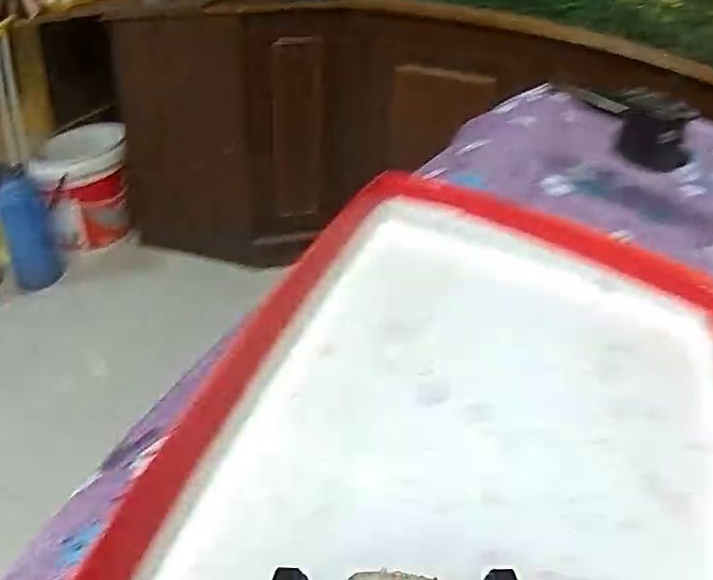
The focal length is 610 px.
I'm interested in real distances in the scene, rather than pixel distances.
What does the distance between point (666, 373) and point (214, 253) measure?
154.5 cm

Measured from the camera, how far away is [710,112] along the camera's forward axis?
111.9cm

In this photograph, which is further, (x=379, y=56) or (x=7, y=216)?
(x=7, y=216)

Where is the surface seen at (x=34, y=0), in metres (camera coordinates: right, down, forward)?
(-0.939, -0.910, 1.480)

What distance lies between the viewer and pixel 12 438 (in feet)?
3.92

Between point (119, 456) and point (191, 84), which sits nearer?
point (119, 456)

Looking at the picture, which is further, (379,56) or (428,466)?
(379,56)

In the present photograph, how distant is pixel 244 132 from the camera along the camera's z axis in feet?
4.77

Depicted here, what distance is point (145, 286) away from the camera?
5.362ft

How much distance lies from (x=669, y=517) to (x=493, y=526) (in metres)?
0.07

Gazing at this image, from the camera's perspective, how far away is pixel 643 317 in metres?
0.29

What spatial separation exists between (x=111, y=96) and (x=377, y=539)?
2142 millimetres

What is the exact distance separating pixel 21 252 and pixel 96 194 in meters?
0.27

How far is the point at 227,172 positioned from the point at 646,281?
1.36 metres

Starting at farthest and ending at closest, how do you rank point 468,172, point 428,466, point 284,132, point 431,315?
point 284,132
point 468,172
point 431,315
point 428,466

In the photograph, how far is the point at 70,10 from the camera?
146.0cm

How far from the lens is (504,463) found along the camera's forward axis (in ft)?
0.67

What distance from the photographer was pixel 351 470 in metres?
0.20

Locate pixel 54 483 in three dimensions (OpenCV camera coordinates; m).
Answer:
(-0.632, 0.367, 1.104)

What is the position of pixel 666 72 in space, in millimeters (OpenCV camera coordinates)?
(633, -496, 1123)

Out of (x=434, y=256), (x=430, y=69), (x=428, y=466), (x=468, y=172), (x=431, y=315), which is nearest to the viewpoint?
(x=428, y=466)

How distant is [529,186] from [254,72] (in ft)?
3.69

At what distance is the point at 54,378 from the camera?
53.05 inches
